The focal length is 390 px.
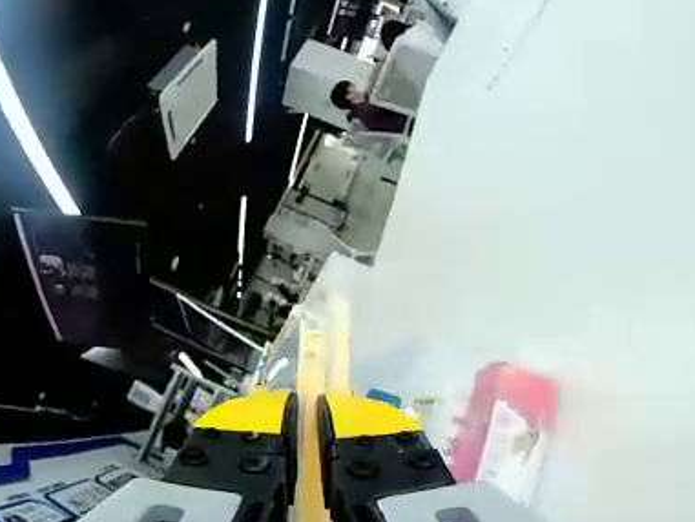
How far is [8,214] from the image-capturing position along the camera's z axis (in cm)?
178.6

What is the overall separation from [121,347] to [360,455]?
1.335 meters

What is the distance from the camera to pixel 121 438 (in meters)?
4.270

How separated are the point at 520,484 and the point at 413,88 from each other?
243.1 centimetres

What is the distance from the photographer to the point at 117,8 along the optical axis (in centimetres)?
189.3

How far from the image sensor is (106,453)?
10.872ft

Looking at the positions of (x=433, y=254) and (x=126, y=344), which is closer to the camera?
(x=433, y=254)

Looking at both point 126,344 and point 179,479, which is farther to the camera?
point 126,344

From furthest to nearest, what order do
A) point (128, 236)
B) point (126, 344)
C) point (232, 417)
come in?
point (126, 344), point (128, 236), point (232, 417)

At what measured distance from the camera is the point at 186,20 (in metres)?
2.740

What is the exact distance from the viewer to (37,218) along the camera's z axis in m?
0.668

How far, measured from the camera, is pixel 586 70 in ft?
0.775

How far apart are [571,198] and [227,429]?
0.243m

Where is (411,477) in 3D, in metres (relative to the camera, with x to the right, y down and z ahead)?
(0.014, 0.044, 0.069)

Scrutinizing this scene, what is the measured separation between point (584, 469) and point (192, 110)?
13.110 feet

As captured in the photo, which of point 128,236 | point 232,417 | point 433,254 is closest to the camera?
point 232,417

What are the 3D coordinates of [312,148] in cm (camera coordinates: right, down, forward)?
(-49.1, -163.6, 546.1)

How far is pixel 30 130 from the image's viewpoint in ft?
4.793

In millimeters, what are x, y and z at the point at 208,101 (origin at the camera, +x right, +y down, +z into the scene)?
(-1467, -1698, 3682)

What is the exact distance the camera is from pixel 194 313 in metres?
0.901

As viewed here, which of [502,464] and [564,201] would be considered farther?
[564,201]

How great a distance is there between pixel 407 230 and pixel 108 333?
99.6cm

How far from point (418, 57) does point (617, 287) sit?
2.283 metres
